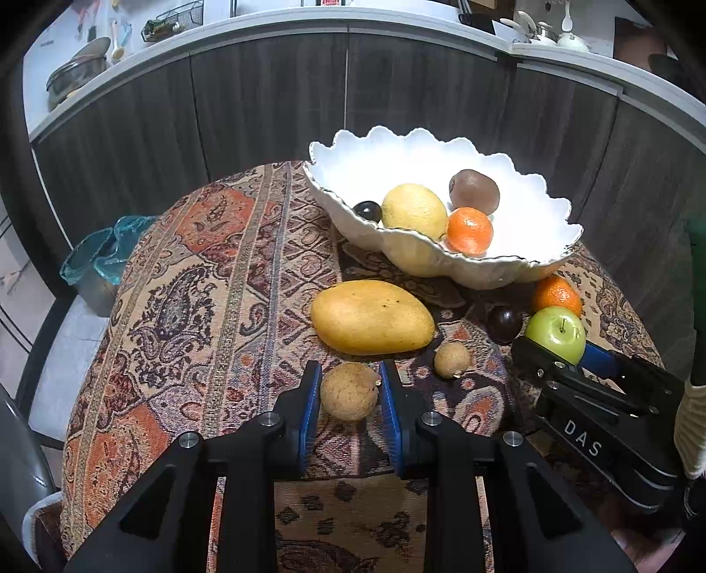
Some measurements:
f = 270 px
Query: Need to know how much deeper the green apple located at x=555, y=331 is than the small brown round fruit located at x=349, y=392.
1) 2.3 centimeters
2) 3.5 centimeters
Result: 2) 3.5 centimeters
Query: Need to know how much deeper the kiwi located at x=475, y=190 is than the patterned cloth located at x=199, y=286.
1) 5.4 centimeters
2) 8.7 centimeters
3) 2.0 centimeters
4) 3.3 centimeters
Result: 1) 5.4 centimeters
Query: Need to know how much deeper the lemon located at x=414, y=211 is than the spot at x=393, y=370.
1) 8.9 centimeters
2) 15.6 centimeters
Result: 1) 8.9 centimeters
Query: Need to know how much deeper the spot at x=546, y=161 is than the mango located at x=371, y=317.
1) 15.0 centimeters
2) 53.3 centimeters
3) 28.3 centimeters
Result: 3) 28.3 centimeters
